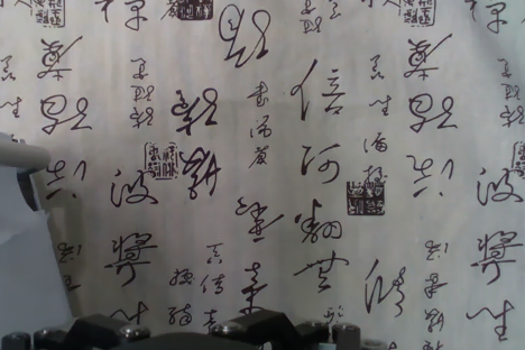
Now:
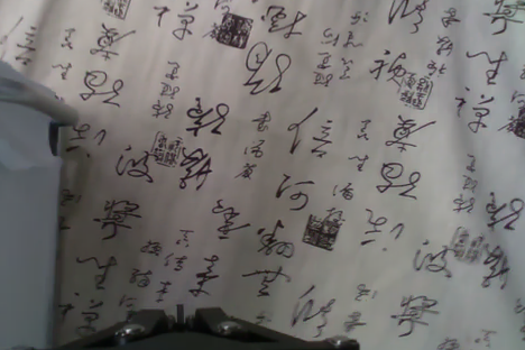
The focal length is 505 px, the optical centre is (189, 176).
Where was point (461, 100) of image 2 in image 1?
[472, 1]
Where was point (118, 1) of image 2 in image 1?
[51, 8]
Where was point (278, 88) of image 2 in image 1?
[265, 50]
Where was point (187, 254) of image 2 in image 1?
[224, 270]
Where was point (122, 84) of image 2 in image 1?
[87, 102]
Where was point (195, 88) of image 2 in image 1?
[171, 80]
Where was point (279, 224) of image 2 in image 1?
[316, 204]
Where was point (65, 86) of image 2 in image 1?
[22, 125]
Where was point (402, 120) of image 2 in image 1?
[413, 44]
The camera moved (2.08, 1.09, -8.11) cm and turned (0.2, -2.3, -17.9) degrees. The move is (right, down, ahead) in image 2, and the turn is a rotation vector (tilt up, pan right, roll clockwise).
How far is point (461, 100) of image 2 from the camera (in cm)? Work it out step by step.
Same point in image 1: (472, 1)
Lens distortion: small
Corrected for the turn = (472, 1) rotated by (-0.2, 2.3, 17.9) degrees = (540, 99)
Shift in x = 540 - 461 = 79 px
Pixels from centre = 540 - 189 = 351 px
Depth = (focal length * move right - pixels from centre * move ahead) / shift = (505 * 2.08 - 351 * (-8.11)) / 79 = (1050.4 - (-2846.61)) / 79 = 3897.01 / 79 = 49.3 cm
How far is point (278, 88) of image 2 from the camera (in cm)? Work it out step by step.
Same point in image 1: (265, 50)
Lens distortion: small
Corrected for the turn = (265, 50) rotated by (-0.2, 2.3, 17.9) degrees = (321, 84)
Shift in x = 321 - 278 = 43 px
Pixels from centre = 321 - 189 = 132 px
Depth = (focal length * move right - pixels from centre * move ahead) / shift = (505 * 2.08 - 132 * (-8.11)) / 43 = (1050.4 - (-1070.52)) / 43 = 2120.92 / 43 = 49.3 cm
